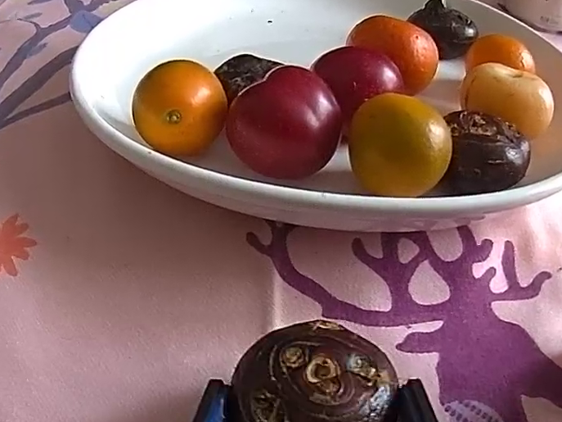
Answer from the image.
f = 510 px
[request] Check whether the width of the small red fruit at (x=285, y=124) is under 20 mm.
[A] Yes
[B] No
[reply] [B] No
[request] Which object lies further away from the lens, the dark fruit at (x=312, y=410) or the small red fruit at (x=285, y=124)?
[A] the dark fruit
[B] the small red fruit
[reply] [B] the small red fruit
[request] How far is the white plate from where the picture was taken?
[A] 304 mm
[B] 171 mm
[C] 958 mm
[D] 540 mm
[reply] [A] 304 mm
